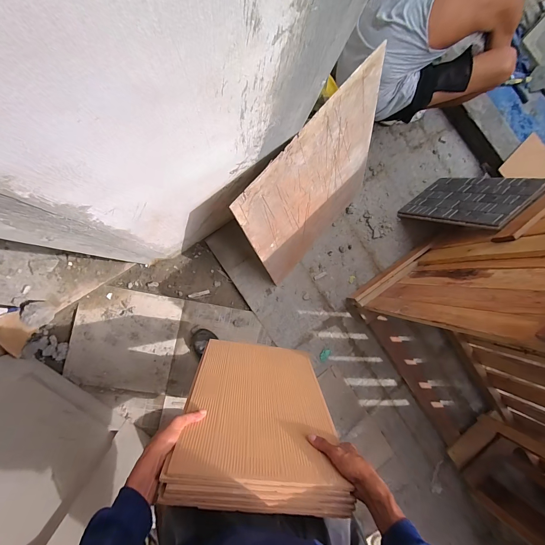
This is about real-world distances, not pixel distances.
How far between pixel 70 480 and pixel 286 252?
944 mm

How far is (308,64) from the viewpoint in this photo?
0.432 metres

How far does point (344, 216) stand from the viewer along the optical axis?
52.04 inches

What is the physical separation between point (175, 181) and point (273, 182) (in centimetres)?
27.7

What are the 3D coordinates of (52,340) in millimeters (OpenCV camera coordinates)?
(-851, 263, 1114)

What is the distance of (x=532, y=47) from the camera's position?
1.412 meters

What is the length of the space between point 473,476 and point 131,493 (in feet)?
5.340

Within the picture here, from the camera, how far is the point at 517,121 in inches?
58.81

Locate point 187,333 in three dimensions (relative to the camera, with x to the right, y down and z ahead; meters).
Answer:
(-0.354, 0.254, 1.200)

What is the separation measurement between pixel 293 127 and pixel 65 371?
3.913ft

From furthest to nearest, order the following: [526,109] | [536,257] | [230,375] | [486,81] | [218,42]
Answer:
[526,109]
[486,81]
[536,257]
[230,375]
[218,42]

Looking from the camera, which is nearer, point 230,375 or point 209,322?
point 230,375

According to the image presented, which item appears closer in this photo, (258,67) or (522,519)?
(258,67)

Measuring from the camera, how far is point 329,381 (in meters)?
1.279

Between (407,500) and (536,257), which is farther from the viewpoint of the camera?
(407,500)

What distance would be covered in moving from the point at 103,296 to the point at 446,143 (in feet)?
5.635

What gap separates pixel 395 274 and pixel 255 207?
0.780m

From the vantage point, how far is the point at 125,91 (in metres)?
0.266

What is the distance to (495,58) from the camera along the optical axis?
3.119 ft

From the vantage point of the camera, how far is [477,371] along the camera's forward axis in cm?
135.6

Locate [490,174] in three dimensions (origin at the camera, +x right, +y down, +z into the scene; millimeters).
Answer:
(1037, -465, 1370)

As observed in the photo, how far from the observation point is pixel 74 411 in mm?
1033

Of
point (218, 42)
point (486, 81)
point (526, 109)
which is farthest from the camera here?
point (526, 109)
